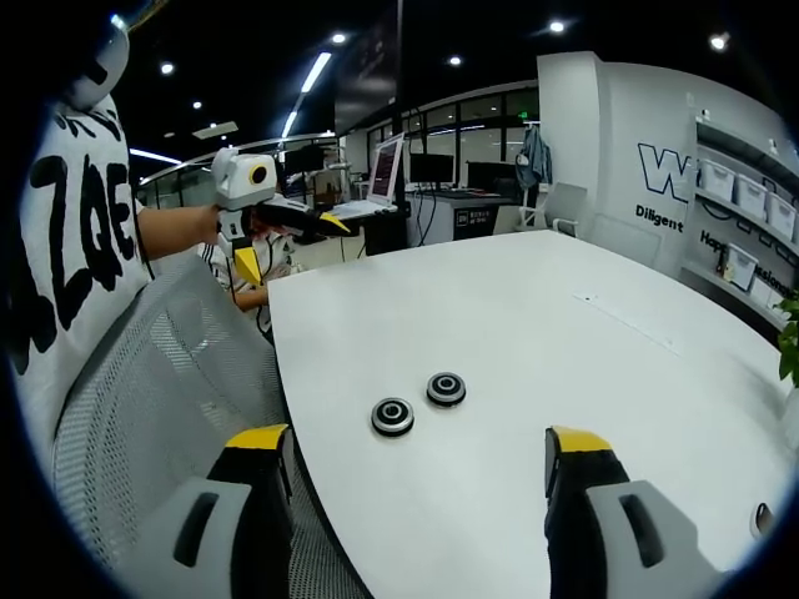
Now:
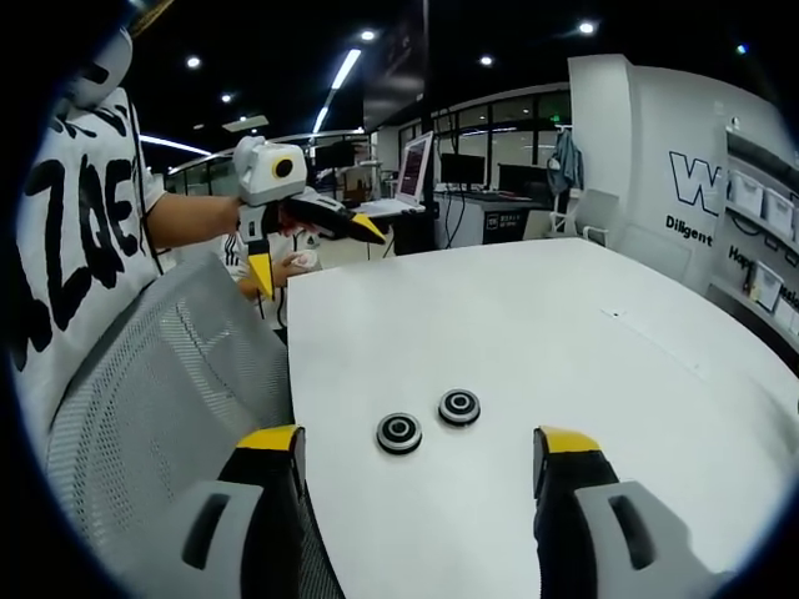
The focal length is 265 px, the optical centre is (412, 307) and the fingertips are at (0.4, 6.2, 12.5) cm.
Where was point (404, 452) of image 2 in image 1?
[398, 434]
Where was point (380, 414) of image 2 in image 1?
[373, 400]
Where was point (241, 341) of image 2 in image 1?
[229, 344]
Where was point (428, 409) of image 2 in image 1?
[417, 392]
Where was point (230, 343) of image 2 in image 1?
[218, 347]
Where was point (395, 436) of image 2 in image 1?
[388, 419]
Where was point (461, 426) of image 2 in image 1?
[449, 406]
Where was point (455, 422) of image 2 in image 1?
[443, 402]
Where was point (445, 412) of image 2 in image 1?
[433, 394]
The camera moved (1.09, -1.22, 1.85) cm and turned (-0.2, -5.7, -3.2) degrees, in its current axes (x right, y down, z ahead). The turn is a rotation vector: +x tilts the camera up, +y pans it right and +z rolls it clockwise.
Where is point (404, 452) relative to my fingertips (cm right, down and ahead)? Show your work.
In image 1: (398, 434)
Lens distortion: too large to triangulate
Depth by eye ≈ 21.9 cm
Right of the camera ≈ -0.7 cm
Down from the camera ≈ 13.5 cm
Offset = (right, down, depth) − fingertips = (-0.7, 13.5, 21.9) − (0.4, 6.2, 12.5) = (-1.1, 7.3, 9.4) cm
Between the fingers? no
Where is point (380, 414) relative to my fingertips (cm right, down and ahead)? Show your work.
In image 1: (373, 400)
Lens distortion: too large to triangulate
Depth by eye ≈ 26.6 cm
Right of the camera ≈ -3.4 cm
Down from the camera ≈ 11.6 cm
Offset = (right, down, depth) − fingertips = (-3.4, 11.6, 26.6) − (0.4, 6.2, 12.5) = (-3.8, 5.4, 14.1) cm
Between the fingers? no
